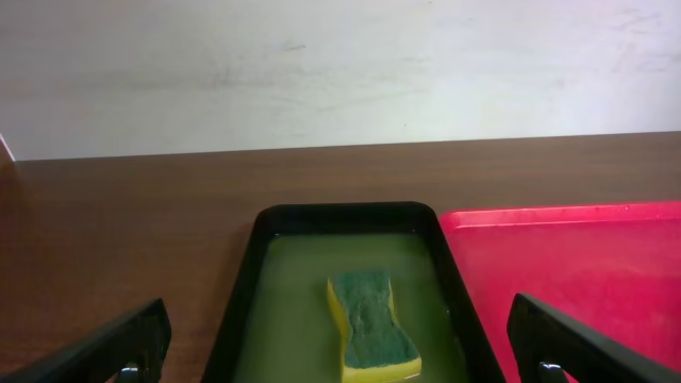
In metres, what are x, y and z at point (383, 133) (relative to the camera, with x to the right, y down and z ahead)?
(0.074, -0.107, 0.629)

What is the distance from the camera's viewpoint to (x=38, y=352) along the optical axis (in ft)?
0.903

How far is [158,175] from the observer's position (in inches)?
21.70

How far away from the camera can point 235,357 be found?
0.261 metres

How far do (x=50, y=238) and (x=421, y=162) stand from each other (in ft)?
1.687

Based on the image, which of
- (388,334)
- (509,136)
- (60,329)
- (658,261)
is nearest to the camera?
(388,334)

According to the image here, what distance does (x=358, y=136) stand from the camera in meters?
0.630

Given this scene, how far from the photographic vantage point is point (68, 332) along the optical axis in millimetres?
291

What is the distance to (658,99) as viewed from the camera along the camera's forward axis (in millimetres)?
611

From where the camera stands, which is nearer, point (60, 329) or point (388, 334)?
point (388, 334)

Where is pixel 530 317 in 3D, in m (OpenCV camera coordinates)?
(0.047, 0.031, 0.085)

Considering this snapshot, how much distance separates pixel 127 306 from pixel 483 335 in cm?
30.6

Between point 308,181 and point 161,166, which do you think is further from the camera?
point 161,166

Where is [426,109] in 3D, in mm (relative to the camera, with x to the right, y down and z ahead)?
(147, -147, 609)

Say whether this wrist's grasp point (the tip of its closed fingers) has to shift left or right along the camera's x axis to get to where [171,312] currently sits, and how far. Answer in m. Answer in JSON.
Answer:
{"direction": "left", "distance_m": 0.153}

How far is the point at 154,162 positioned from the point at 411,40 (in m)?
0.476

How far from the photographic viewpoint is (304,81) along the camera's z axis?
0.577 metres

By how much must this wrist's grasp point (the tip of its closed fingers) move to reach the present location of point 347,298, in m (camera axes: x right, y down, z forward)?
(0.005, 0.053, 0.187)

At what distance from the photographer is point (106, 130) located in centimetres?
60.4

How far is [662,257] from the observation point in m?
0.353

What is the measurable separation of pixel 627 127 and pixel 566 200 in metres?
0.323

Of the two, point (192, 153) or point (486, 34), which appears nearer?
point (486, 34)

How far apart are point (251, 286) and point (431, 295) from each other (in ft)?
0.539

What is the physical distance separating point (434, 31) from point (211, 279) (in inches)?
19.08

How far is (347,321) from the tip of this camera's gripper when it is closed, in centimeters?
18.2

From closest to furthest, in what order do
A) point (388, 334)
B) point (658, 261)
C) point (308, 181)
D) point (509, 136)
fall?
point (388, 334) → point (658, 261) → point (308, 181) → point (509, 136)

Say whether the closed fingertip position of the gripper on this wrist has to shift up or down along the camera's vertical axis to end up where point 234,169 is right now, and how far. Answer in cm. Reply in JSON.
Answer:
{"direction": "up", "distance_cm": 7.0}
